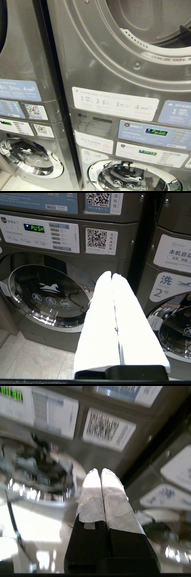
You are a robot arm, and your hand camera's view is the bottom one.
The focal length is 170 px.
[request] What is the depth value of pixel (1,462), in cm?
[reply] Around 65.7 centimetres.
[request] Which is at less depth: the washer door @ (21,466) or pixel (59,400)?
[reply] Pixel (59,400).
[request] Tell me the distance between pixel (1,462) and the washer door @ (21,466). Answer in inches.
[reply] Around 3.6 inches.
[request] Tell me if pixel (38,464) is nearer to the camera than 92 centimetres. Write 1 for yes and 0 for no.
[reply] 1
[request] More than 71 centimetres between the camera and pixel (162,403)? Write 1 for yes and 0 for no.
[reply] 0
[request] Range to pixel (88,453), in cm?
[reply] Around 45.4 centimetres.
